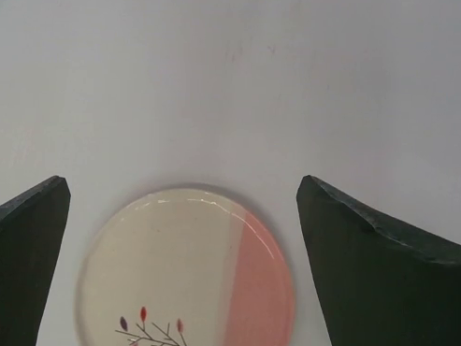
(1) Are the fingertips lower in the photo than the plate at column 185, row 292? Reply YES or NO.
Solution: NO
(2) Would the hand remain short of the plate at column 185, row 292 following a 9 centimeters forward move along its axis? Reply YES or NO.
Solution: NO
